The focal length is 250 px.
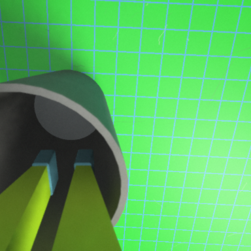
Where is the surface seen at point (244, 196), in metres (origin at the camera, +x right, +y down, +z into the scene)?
(0.113, 0.067, 0.242)

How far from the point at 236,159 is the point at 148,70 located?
11.4 centimetres

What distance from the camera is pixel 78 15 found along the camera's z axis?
17.7 cm

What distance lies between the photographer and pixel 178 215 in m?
0.25

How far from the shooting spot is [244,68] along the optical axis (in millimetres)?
196

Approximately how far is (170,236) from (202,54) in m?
0.18

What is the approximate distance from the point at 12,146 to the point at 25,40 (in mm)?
80

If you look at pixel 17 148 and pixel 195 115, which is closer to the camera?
pixel 17 148

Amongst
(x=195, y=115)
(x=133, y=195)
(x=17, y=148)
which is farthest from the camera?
(x=133, y=195)

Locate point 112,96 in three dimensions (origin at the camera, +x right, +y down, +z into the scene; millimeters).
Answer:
(-10, -24, 201)

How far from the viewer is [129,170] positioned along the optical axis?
0.23 metres

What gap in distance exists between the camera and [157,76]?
19.6 cm

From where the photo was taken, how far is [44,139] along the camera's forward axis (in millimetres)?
197

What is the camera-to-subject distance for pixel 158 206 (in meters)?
0.24

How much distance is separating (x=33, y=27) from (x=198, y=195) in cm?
20.4

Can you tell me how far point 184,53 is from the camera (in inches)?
7.49

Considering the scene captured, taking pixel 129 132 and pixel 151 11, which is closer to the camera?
pixel 151 11
